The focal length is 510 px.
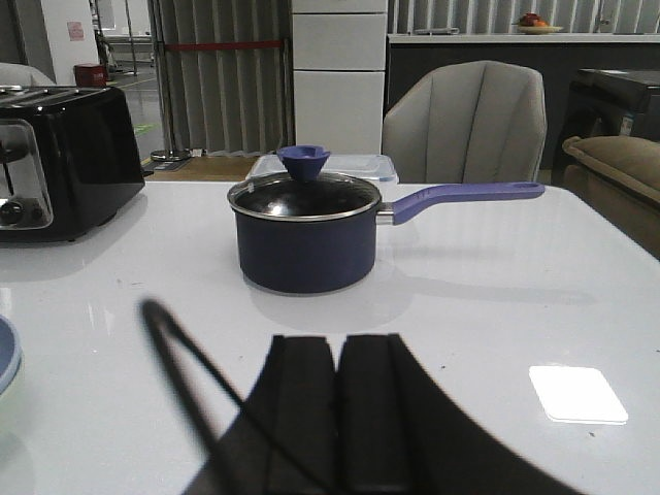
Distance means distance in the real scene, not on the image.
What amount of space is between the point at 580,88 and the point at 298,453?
2.405 meters

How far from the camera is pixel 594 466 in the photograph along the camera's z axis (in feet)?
1.084

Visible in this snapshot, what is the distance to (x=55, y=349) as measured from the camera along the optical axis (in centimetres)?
45.2

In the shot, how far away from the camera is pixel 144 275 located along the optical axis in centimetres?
58.2

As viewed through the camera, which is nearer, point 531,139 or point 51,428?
point 51,428

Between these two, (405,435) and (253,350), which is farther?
(253,350)

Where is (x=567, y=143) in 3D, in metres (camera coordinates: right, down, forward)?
(0.802, -0.305, 1.702)

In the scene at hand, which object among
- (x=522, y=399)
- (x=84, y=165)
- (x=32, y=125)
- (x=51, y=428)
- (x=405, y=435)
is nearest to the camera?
(x=405, y=435)

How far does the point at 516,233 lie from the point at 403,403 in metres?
0.652

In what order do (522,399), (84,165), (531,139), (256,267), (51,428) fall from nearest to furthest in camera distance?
1. (51,428)
2. (522,399)
3. (256,267)
4. (84,165)
5. (531,139)

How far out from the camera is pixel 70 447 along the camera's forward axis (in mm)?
348

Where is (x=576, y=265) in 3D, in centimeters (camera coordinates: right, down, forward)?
(29.6, 3.5, 60.4)

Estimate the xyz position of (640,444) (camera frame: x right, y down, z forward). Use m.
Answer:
(0.213, 0.142, 0.347)

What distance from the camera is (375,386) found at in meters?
0.099

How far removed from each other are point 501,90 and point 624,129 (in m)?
0.522

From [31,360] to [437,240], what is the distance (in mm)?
474

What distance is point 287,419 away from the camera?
8.7 cm

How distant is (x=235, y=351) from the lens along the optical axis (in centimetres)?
44.8

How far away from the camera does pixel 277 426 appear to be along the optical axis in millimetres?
86

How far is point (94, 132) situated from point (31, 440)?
448 millimetres

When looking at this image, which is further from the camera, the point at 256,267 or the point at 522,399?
the point at 256,267

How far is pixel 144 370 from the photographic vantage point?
1.392 ft

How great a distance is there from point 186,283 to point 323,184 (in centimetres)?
18.9
